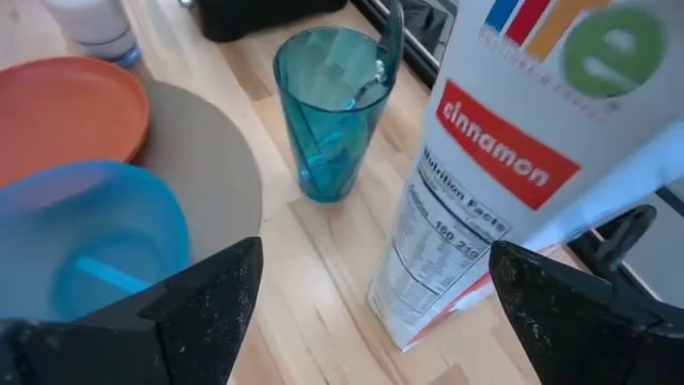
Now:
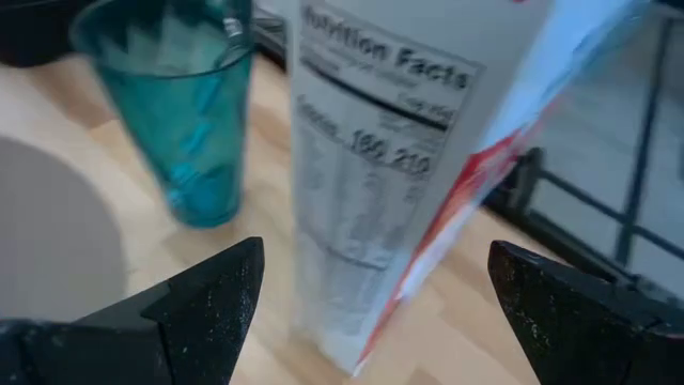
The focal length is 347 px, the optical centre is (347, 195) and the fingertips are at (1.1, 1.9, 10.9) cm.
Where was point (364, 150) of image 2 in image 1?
[442, 232]
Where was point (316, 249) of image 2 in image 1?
[399, 264]
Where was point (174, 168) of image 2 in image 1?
[309, 156]
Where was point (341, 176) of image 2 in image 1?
[424, 237]
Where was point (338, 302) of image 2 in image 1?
[404, 300]
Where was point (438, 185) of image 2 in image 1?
[480, 266]
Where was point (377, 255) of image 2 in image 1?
[437, 285]
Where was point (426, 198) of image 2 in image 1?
[472, 270]
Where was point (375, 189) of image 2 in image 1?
[443, 253]
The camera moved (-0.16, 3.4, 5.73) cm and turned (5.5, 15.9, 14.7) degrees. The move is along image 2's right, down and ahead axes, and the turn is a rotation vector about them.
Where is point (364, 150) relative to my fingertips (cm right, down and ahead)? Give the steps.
In image 1: (442, 232)
Lens distortion: small
Without the rotation = (442, 232) rotated by (-5.5, -15.9, -14.7) degrees = (355, 251)
Parallax in y = 251 - 150 = 101 px
Pixels from centre = 251 - 195 = 56 px
Depth = (focal length · move down - pixels from centre · move ahead) / parallax = (347 · 3.4 - 56 · 5.73) / 101 = (1179.8 - 320.88) / 101 = 858.92 / 101 = 8.5 cm
Right of the camera = (x - centre x) · depth / focal length = (364 - 347) · 8.5 / 347 = 0.4 cm
Down from the camera = (y - centre y) · depth / focal length = (150 - 195) · 8.5 / 347 = -1.1 cm
Offset = (right, down, depth) - fingertips = (0.4, -1.1, 8.5) - (1.1, 1.9, 10.9) = (-0.7, -3.0, -2.4) cm
Between the fingers? no
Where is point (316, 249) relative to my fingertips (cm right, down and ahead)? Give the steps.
In image 1: (399, 264)
Lens distortion: small
Without the rotation = (399, 264) rotated by (-5.5, -15.9, -14.7) degrees = (324, 295)
Parallax in y = 295 - 249 = 46 px
Pixels from centre = 295 - 195 = 100 px
Depth = (focal length · move down - pixels from centre · move ahead) / parallax = (347 · 3.4 - 100 · 5.73) / 46 = (1179.8 - 573) / 46 = 606.8 / 46 = 13.2 cm
Right of the camera = (x - centre x) · depth / focal length = (316 - 347) · 13.2 / 347 = -1.2 cm
Down from the camera = (y - centre y) · depth / focal length = (249 - 195) · 13.2 / 347 = 2.1 cm
Offset = (right, down, depth) - fingertips = (-1.2, 2.1, 13.2) - (1.1, 1.9, 10.9) = (-2.3, 0.2, 2.3) cm
Between the fingers? no
